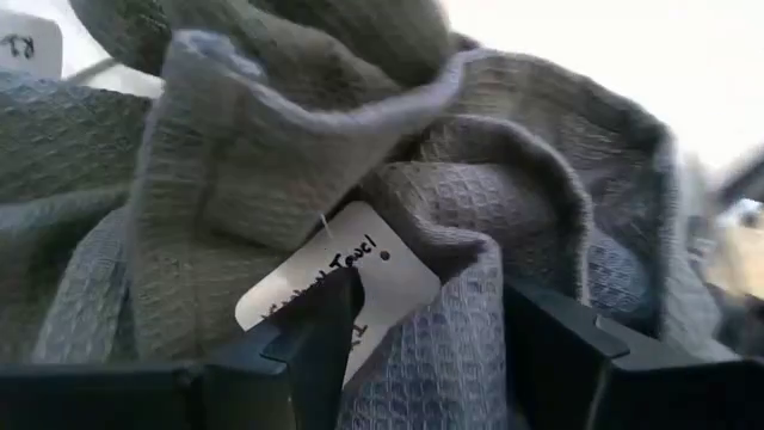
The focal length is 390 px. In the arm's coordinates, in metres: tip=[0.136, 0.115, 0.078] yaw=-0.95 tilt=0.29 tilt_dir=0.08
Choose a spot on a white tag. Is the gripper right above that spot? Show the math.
White tag: pixel (384, 292)
Going straight down, the gripper lands at: (426, 283)
Offset right in the image ≈ -0.014 m
Offset up in the image ≈ 0.001 m
Image right, in the arm's axes = (cos(yaw), sin(yaw)) = (cos(-0.95), sin(-0.95)) = (0.582, -0.813)
Image up, in the arm's axes = (-sin(yaw), cos(yaw)) = (0.813, 0.582)
Move = offset right * image right + offset up * image up = -0.014 * (0.582, -0.813) + 0.001 * (0.813, 0.582) = (-0.007, 0.012) m
Goal = tip + move = (0.136, 0.115) + (-0.007, 0.012) = (0.129, 0.127) m
Length of the move = sqrt((-0.007)^2 + 0.012^2) = 0.014 m
Lined up (within 0.02 m)? 0.014 < 0.02, so yes
